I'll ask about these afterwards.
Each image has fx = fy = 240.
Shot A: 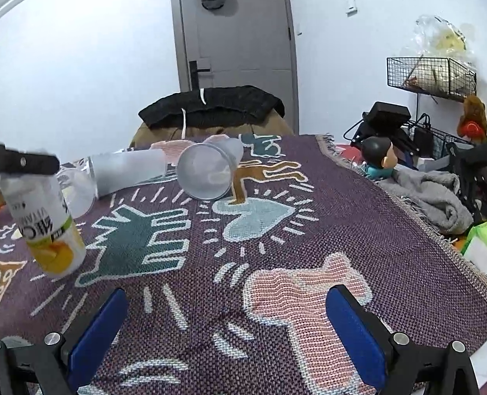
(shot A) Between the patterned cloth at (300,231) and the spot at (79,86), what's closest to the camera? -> the patterned cloth at (300,231)
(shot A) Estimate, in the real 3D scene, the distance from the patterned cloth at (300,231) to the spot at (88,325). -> 0.239 m
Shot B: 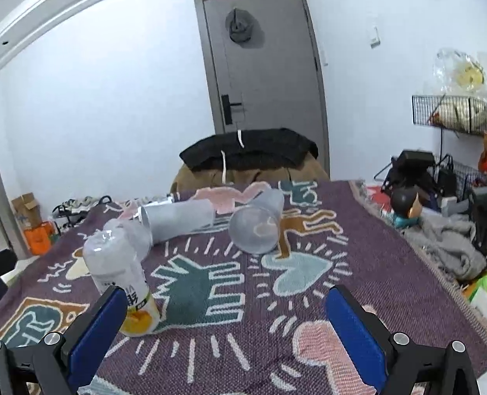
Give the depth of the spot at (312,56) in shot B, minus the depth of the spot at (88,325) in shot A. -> 1.569 m
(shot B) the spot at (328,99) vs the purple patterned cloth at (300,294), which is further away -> the spot at (328,99)
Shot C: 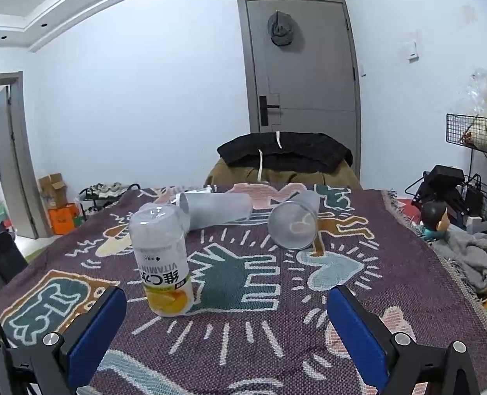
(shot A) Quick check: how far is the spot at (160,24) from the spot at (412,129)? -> 1.773 m
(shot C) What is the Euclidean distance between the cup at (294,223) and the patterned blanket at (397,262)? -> 0.197 m
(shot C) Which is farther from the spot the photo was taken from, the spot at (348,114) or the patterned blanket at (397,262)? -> the spot at (348,114)
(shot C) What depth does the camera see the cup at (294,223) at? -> 0.402 m
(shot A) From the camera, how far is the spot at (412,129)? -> 0.475 m
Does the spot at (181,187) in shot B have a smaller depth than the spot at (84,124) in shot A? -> yes
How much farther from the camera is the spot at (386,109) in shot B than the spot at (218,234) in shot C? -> 0.479 m
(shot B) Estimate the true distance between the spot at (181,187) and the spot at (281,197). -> 0.447 m
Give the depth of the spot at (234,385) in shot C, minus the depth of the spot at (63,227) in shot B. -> -1.641 m
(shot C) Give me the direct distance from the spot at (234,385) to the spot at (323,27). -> 2.150 m
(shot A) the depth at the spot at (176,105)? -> 0.777 m
